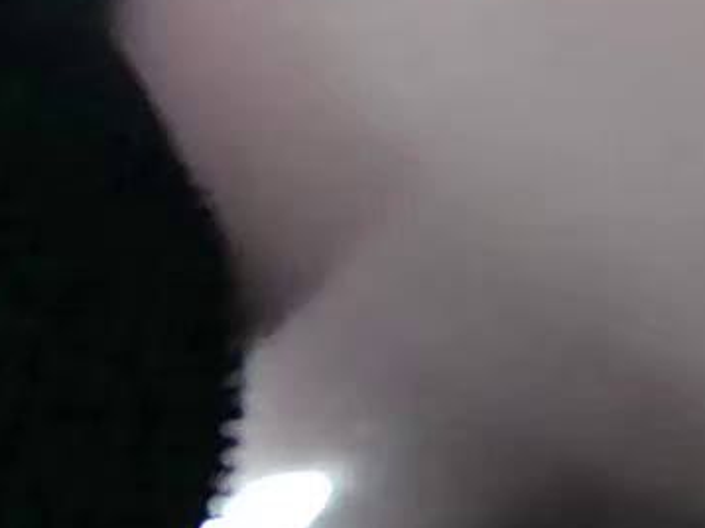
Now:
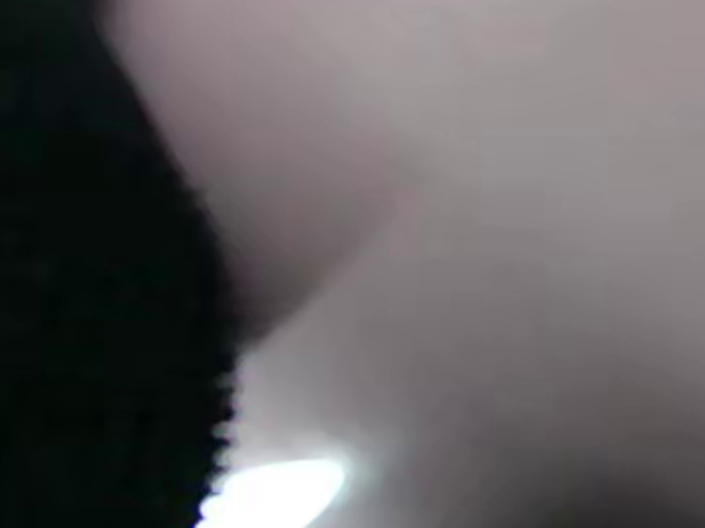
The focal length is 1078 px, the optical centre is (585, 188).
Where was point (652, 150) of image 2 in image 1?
out of view
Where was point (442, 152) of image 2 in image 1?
moved
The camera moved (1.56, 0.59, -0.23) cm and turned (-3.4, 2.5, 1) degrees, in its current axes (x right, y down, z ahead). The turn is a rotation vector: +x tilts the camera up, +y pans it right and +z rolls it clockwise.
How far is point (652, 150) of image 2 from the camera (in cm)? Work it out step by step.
Same point in image 1: out of view, so can't triangulate
Depth ≈ 6.3 cm
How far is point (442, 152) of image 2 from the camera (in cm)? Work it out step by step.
Same point in image 1: it moved, so can't triangulate
Depth ≈ 6.7 cm
